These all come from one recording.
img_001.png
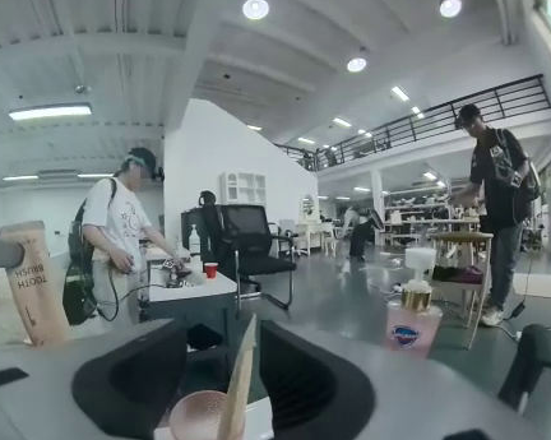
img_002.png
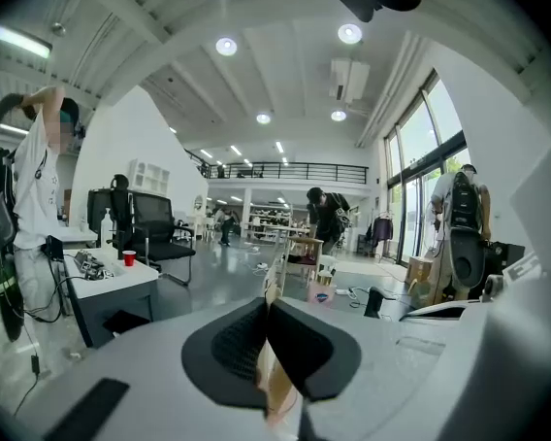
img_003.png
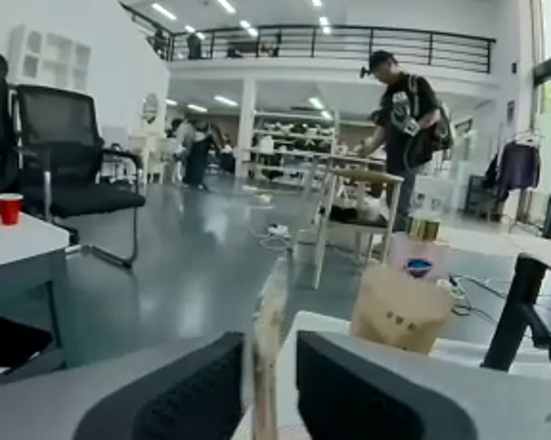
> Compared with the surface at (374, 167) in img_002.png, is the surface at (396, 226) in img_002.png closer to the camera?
yes
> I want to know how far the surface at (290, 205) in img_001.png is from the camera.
4.62 metres
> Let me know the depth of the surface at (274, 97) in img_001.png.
6.63 metres
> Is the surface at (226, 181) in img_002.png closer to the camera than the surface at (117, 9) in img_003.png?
no
